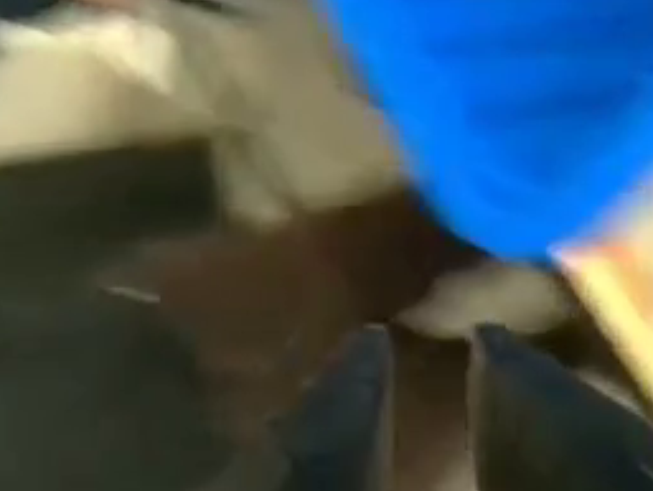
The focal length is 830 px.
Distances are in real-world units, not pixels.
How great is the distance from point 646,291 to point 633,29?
159 millimetres

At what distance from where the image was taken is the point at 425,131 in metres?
0.316

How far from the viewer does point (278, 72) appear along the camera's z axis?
2.378 m

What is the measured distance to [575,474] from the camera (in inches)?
2.62

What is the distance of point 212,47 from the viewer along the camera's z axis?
2.709m

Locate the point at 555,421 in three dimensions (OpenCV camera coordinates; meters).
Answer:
(0.021, 0.016, 0.076)

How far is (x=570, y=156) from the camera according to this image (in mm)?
321

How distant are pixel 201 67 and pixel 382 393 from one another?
2.815m

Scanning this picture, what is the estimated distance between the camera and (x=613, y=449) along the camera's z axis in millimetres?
70

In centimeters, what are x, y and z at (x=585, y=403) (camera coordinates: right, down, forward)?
(2.5, 1.5, 8.0)

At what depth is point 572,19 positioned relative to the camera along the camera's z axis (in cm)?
36.2

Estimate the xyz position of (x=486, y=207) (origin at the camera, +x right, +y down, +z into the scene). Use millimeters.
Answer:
(59, -14, 299)

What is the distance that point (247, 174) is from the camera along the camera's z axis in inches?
104.79

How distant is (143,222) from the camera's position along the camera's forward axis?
245.3cm

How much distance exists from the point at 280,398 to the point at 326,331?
0.231 feet
